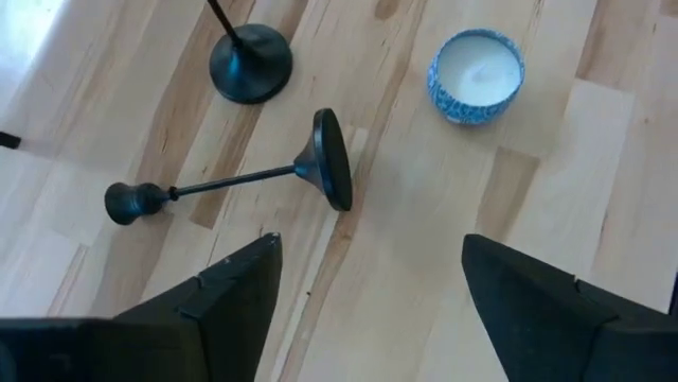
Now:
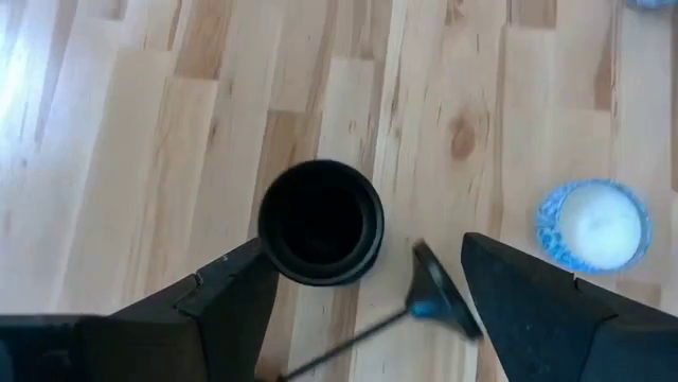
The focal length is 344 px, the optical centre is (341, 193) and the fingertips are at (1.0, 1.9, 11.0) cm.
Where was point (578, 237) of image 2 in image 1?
[460, 88]
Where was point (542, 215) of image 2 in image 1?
[431, 71]
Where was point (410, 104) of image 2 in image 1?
out of view
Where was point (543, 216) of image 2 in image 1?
[431, 72]
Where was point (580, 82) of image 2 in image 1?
out of view
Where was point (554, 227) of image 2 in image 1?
[437, 80]
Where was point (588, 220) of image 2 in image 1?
[471, 72]
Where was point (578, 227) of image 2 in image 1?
[461, 80]
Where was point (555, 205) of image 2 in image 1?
[437, 59]
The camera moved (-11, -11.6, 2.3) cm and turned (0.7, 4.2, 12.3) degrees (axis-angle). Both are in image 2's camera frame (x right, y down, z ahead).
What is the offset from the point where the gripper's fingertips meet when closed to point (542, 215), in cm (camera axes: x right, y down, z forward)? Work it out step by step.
Same point in image 1: (431, 71)
Lens distortion: small
Without the rotation = (431, 71) rotated by (-0.7, -4.2, -12.3) degrees = (377, 64)
Parallax in x = 377 − 542 = -165 px
Pixels from centre = 377 − 341 = 36 px
Depth = (focal length × move right − pixels from centre × move ahead) ÷ parallax = (344 × (-11) − 36 × 2.3) ÷ (-165) = (-3784 − 82.8) ÷ (-165) = -3866.8 ÷ (-165) = 23.4 cm
Right of the camera = (x − centre x) × depth ÷ focal length = (542 − 341) × 23.4 ÷ 344 = 13.7 cm
Down from the camera = (y − centre y) × depth ÷ focal length = (215 − 193) × 23.4 ÷ 344 = 1.5 cm
Offset = (right, down, depth) − fingertips = (13.7, 1.5, 23.4) − (1.0, 1.9, 11.0) = (12.7, -0.4, 12.4) cm
Between the fingers? no
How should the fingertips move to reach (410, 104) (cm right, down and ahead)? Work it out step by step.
Same point in image 1: out of view, so can't triangulate
Depth by eye ≈ 27.0 cm
Right of the camera = (x − centre x) × depth ÷ focal length = (410 − 341) × 27.0 ÷ 344 = 5.4 cm
Down from the camera = (y − centre y) × depth ÷ focal length = (104 − 193) × 27.0 ÷ 344 = -7.0 cm
Offset = (right, down, depth) − fingertips = (5.4, -7.0, 27.0) − (1.0, 1.9, 11.0) = (4.4, -8.9, 16.0) cm
Between the fingers? no
